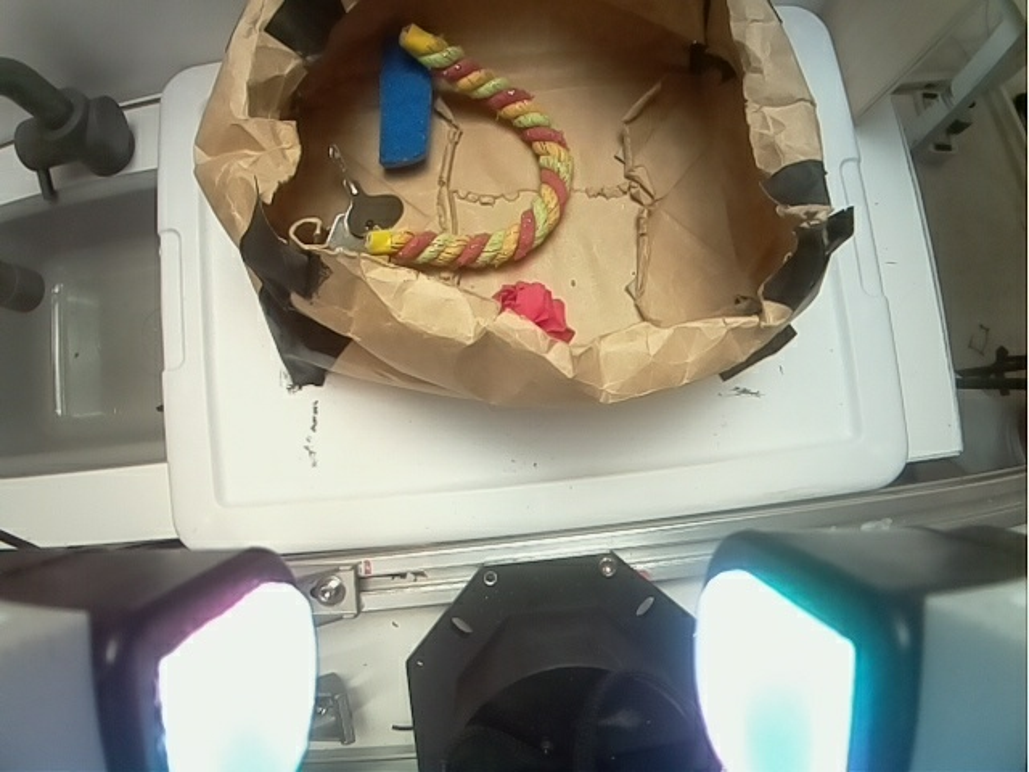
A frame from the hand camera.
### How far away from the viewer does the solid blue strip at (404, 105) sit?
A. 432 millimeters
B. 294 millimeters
B

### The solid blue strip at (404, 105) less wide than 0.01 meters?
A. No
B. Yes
A

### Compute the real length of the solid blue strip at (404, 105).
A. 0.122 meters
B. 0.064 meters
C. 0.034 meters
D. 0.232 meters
B

